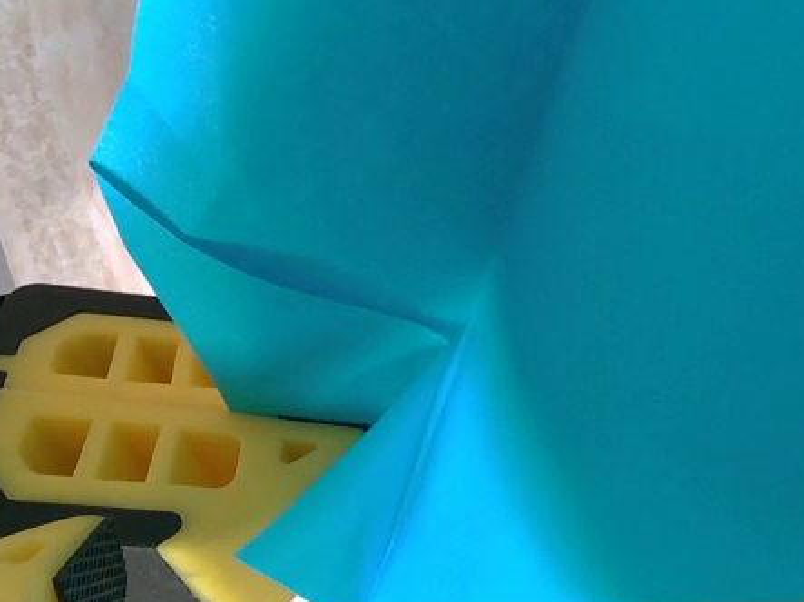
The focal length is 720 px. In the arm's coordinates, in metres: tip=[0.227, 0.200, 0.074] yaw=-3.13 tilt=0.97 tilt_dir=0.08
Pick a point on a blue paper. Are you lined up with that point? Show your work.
Blue paper: at (505, 156)
Spot straight below the gripper: (642, 378)
Gap right in the image ≈ 0.000 m
Gap up in the image ≈ 0.049 m
Image right, in the arm's axes = (cos(yaw), sin(yaw)) = (cos(-3.13), sin(-3.13)) = (-1.000, -0.012)
Image up, in the arm's axes = (-sin(yaw), cos(yaw)) = (0.012, -1.000)
Move = gap right · image right + gap up · image up = 0.000 · (-1.000, -0.012) + 0.049 · (0.012, -1.000) = (0.001, -0.049) m
New position = tip + move = (0.227, 0.200) + (0.001, -0.049) = (0.228, 0.151) m
Length of the move = √(0.001² + (-0.049)²) = 0.049 m
Lined up (within 0.02 m)? 0.049 ≥ 0.02, so no
